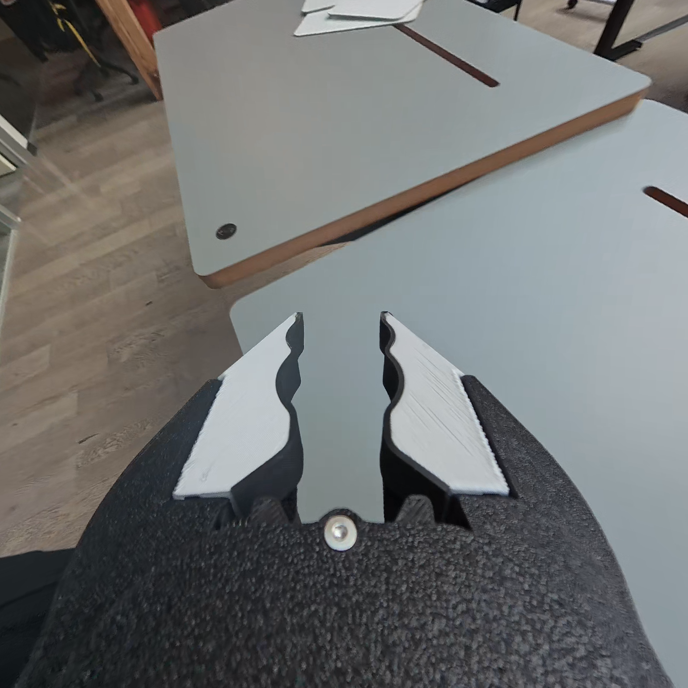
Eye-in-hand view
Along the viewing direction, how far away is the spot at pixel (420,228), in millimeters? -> Around 437 millimeters.
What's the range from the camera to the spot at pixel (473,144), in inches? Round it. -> Roughly 18 inches from the viewpoint.
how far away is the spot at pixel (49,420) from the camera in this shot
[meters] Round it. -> Maybe 1.27 meters.
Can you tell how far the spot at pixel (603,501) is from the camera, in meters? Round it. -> 0.26 meters.
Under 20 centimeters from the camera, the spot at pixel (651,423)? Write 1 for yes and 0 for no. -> 0
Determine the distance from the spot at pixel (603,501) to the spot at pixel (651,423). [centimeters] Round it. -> My estimate is 9 centimeters.
